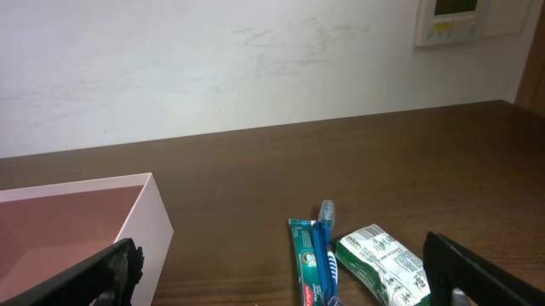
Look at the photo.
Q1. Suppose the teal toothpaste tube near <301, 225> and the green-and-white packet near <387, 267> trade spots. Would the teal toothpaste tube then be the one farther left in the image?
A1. no

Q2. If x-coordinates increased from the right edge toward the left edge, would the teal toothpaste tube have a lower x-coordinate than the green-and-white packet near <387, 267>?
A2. no

